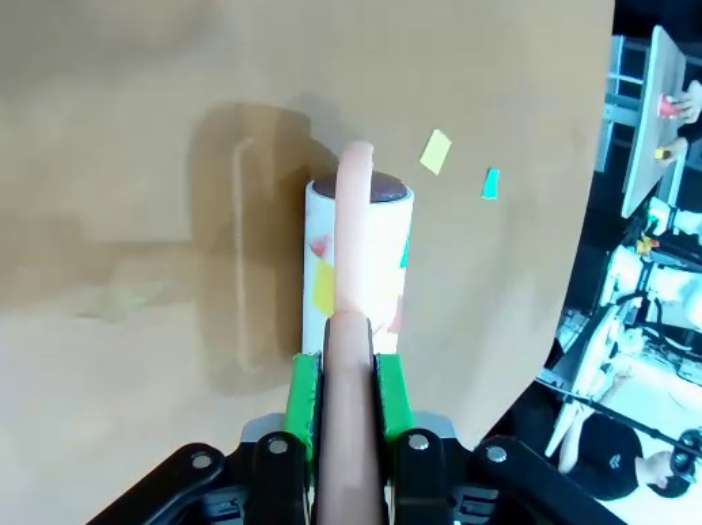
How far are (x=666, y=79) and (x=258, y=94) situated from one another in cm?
173.9

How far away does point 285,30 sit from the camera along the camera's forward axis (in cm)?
17.3

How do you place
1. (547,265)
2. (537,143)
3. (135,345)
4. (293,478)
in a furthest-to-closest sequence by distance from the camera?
1. (547,265)
2. (537,143)
3. (135,345)
4. (293,478)

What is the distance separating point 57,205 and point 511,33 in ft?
0.981

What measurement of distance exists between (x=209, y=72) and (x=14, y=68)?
0.068 meters

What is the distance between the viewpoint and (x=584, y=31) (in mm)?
418

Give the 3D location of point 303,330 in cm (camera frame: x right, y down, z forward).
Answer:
(-2.1, 3.1, 22.0)

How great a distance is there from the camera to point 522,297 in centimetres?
49.7

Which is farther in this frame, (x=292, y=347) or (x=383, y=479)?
(x=292, y=347)

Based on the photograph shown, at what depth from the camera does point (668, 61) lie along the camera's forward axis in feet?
4.490

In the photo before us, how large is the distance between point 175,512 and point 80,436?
98 mm

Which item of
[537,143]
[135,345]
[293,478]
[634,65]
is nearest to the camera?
[293,478]

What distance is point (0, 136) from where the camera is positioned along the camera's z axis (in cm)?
11.1

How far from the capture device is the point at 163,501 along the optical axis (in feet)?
0.296

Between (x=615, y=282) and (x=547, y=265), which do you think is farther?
(x=615, y=282)

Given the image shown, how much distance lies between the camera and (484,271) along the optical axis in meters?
0.392

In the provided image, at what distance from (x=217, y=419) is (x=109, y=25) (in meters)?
0.172

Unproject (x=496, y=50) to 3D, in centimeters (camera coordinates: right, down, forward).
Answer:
(9.6, -13.8, 29.4)

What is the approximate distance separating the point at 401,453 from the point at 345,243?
0.068 meters

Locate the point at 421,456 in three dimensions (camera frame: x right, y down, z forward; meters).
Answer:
(0.016, 0.044, 0.105)

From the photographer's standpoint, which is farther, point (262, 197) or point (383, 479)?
point (262, 197)

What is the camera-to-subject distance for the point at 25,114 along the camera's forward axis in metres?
0.115

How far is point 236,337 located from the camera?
20.6 centimetres
